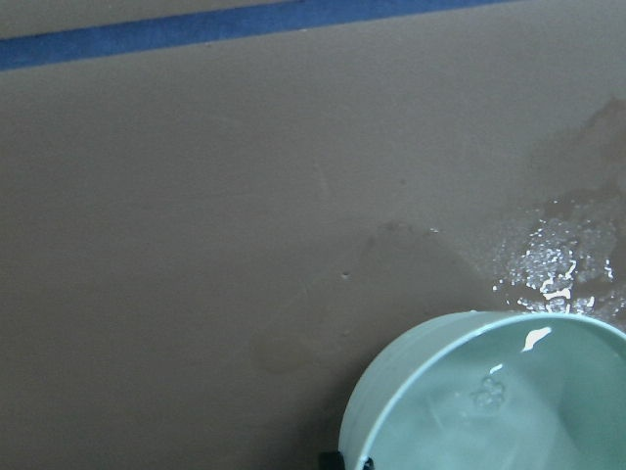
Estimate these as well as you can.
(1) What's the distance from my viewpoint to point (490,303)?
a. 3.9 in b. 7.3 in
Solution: b
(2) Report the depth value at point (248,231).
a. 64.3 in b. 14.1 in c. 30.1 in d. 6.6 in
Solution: d
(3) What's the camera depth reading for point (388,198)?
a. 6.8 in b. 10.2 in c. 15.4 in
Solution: a
